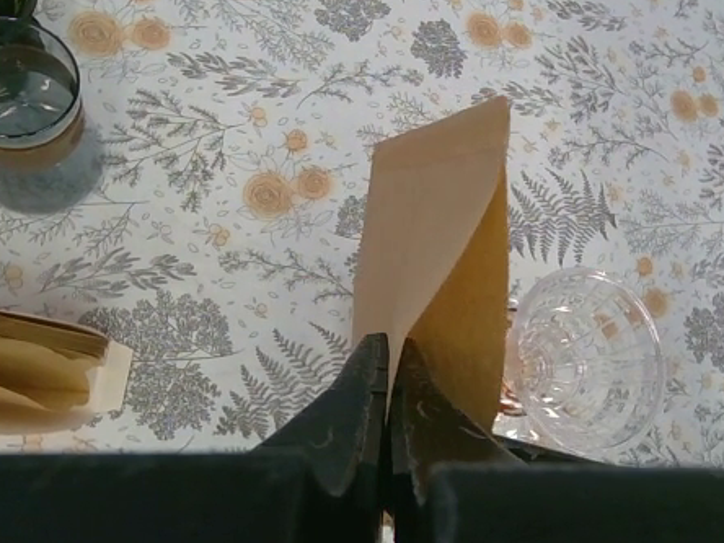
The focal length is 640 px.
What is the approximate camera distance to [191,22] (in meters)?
0.531

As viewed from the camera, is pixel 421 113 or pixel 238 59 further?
pixel 421 113

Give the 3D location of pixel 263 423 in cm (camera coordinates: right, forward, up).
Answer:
(-7.4, 49.0, -11.5)

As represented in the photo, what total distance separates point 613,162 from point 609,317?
0.323m

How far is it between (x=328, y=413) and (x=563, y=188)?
580mm

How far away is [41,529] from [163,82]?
52.9 centimetres

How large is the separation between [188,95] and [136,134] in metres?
0.054

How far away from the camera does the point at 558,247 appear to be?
610 millimetres

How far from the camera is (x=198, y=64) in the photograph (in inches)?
20.72

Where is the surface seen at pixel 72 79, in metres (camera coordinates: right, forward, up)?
(-0.166, 0.370, 0.111)

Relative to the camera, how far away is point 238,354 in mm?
494

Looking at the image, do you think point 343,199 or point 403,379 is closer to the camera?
point 403,379

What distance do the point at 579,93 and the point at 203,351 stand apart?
0.461 m

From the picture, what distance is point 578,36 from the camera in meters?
0.671

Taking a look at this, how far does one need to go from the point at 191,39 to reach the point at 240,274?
0.201 meters

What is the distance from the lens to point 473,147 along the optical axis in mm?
101

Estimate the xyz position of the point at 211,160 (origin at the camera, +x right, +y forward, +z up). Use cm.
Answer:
(-12.0, 51.5, 8.9)

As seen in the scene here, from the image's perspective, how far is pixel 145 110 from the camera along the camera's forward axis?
0.505 metres

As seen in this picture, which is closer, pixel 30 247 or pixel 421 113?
pixel 30 247

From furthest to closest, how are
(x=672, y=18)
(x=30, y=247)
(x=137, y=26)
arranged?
(x=672, y=18) → (x=137, y=26) → (x=30, y=247)

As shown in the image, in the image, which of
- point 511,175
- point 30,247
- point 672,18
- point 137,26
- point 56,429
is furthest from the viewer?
point 672,18

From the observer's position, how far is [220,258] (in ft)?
1.649

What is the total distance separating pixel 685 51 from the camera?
0.723 m
